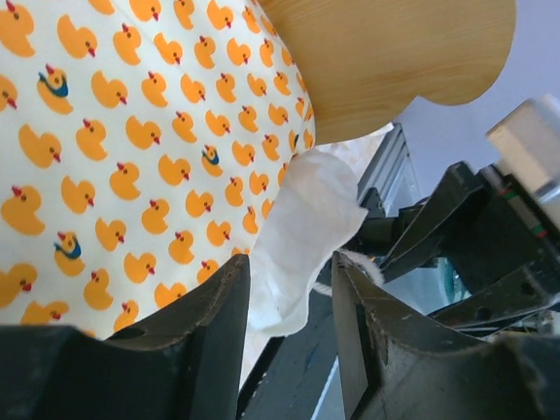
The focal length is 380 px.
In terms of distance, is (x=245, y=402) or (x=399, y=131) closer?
(x=245, y=402)

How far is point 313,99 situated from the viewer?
1.011ft

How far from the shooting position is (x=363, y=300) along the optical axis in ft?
0.31

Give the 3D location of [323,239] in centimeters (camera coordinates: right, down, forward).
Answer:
(2.9, 2.0, 25.4)

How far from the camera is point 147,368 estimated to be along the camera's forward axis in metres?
0.05

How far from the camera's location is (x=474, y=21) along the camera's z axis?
22.7 cm

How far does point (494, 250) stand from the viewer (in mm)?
227

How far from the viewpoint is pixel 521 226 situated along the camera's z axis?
200mm

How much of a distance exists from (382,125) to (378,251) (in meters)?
0.31

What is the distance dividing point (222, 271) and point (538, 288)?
161 millimetres

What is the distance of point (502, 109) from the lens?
26.44 inches

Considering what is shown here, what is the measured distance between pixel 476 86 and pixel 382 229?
33.6cm

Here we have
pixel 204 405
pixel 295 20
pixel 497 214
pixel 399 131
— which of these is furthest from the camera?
pixel 399 131

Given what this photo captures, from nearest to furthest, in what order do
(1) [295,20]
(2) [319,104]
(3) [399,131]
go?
(1) [295,20] < (2) [319,104] < (3) [399,131]

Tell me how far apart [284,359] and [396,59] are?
1.127ft

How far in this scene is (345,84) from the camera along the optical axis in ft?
0.95

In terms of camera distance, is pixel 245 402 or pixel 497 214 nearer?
pixel 497 214

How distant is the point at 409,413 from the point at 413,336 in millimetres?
14

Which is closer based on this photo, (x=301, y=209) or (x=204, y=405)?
(x=204, y=405)

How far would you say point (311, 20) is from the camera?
267 mm

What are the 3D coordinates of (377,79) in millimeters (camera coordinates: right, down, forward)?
(71, -95, 275)

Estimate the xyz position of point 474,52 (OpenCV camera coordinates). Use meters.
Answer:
(0.124, -0.100, 0.238)
